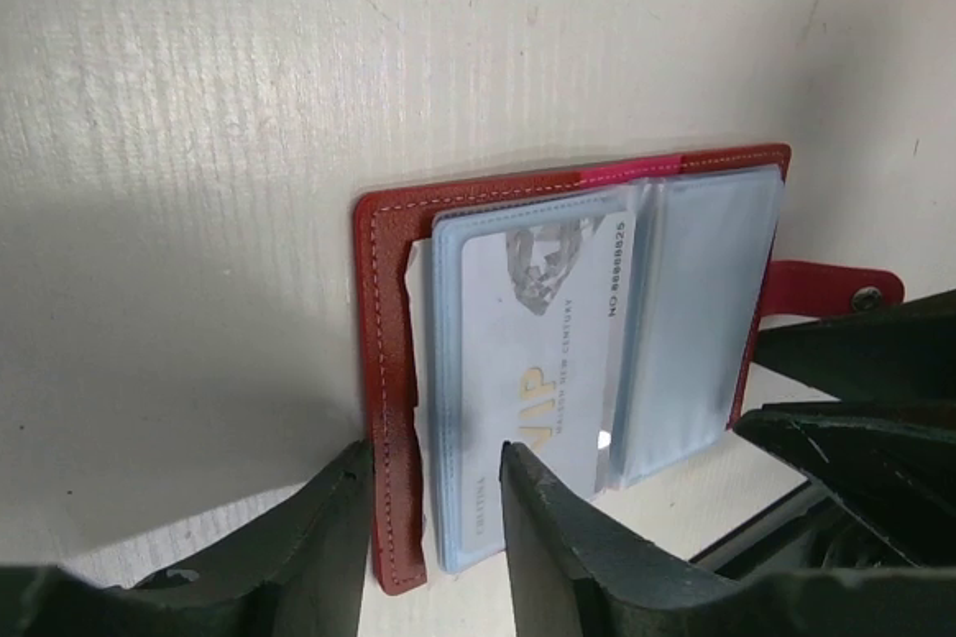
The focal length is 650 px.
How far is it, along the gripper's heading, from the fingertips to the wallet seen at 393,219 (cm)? 2.5 centimetres
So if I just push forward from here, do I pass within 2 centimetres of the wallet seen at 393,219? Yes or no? no
